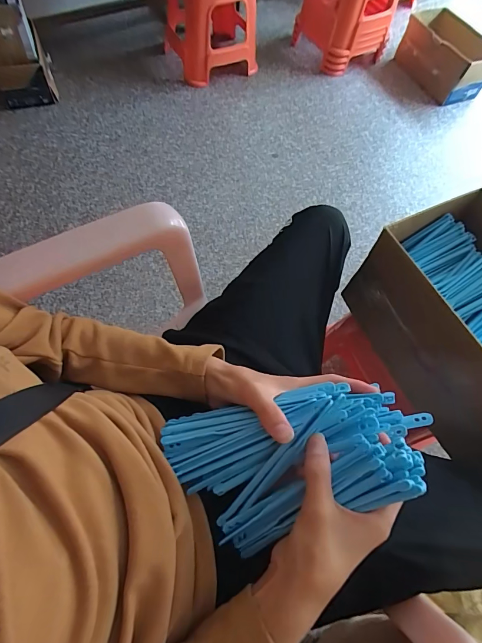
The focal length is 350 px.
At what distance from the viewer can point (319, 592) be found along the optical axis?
0.762 ft

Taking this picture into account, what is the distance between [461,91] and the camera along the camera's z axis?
143.6 centimetres

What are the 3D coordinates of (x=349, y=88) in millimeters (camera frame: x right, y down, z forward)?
(452, -976, 1496)

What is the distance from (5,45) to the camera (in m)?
1.06

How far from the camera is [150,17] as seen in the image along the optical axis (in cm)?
150.9

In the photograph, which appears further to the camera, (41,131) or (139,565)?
(41,131)

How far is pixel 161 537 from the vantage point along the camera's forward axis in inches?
9.65

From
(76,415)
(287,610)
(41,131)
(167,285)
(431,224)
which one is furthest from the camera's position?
(41,131)

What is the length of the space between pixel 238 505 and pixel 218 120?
137.8 centimetres

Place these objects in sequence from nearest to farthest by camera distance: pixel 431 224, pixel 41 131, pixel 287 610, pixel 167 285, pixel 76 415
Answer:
pixel 287 610
pixel 76 415
pixel 431 224
pixel 167 285
pixel 41 131

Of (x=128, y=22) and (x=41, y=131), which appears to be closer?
(x=41, y=131)

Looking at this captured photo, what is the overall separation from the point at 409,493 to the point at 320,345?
0.887 feet

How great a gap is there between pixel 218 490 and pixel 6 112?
146.6 cm

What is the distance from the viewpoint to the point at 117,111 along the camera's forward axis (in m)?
1.28

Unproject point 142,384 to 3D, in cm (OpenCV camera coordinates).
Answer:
(-9.7, 6.2, 34.3)

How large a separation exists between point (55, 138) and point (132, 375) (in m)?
1.19

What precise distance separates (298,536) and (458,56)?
1811mm

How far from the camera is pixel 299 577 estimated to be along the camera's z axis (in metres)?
0.24

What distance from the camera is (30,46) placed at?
3.662 ft

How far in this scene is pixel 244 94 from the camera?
1416 millimetres

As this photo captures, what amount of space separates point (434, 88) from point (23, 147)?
1.60 metres

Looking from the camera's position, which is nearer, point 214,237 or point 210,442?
point 210,442

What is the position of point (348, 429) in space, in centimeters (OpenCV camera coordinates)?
(8.5, 8.6, 28.3)
